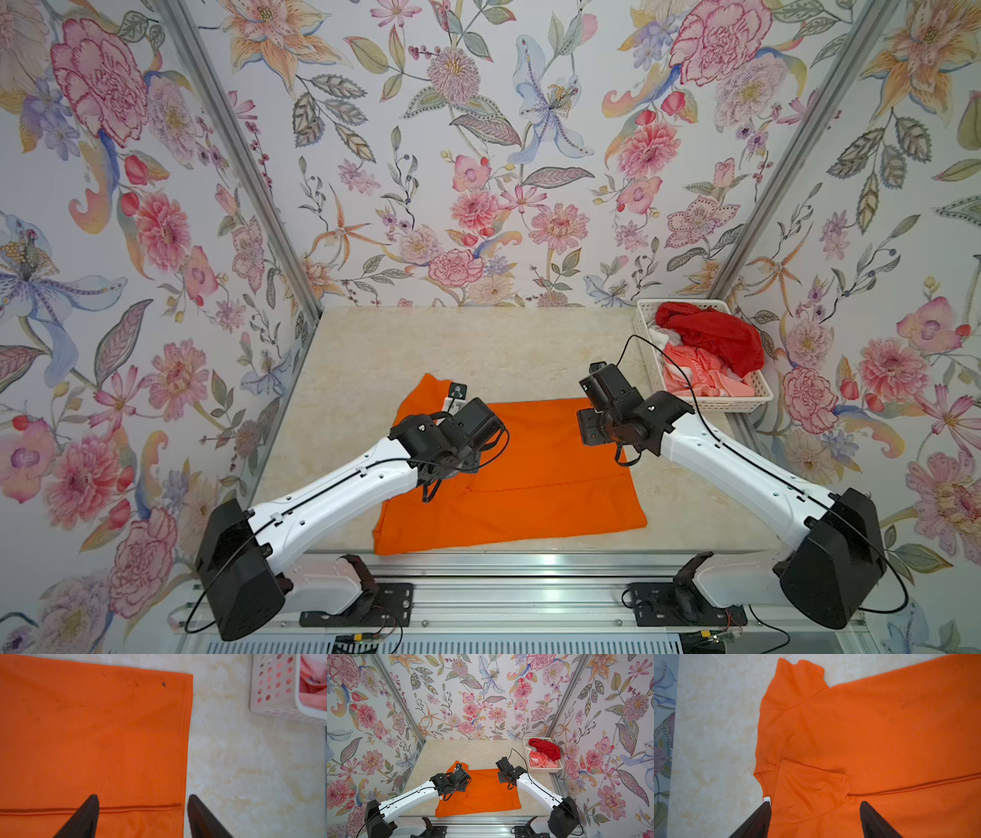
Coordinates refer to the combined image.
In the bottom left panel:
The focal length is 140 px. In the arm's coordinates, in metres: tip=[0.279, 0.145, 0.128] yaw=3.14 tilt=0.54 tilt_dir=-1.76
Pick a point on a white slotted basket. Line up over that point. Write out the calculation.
White slotted basket: at (274, 669)
Where the gripper would land: (136, 766)
Error right in the picture ≈ 0.214 m
Error up in the picture ≈ 0.142 m
Picture right, in the arm's axes = (cos(yaw), sin(yaw)) = (cos(3.14), sin(3.14)) = (-1.000, 0.002)
Picture up, in the arm's axes = (-sin(yaw), cos(yaw)) = (-0.002, -1.000)
Move = error right × picture right + error up × picture up = 0.214 × (-1.000, 0.002) + 0.142 × (-0.002, -1.000) = (-0.214, -0.142) m
Target = tip + move = (0.279, 0.145) + (-0.214, -0.142) = (0.065, 0.003) m
Length of the move = √((-0.214)² + (-0.142)²) = 0.257 m
Lined up before the move (within 0.02 m)? 0.257 ≥ 0.02, so no
